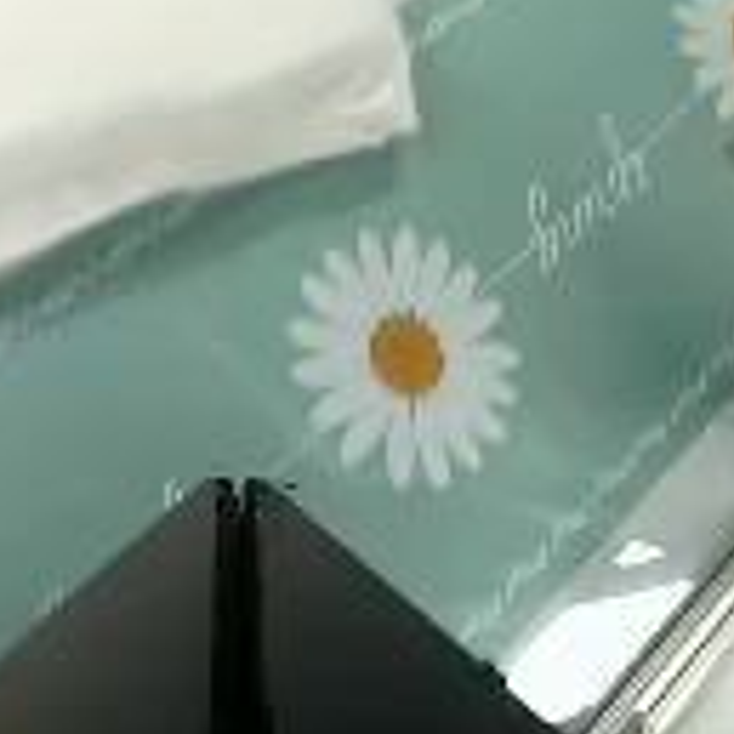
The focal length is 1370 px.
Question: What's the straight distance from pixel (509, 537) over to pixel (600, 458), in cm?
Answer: 6.8cm

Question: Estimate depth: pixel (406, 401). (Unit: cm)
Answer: 60.4cm

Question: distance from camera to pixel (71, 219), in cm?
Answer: 53.6cm

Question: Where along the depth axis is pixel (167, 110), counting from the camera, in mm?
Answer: 537mm

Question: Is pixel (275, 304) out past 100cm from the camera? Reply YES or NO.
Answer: NO

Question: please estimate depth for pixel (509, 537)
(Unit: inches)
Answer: 24.4in

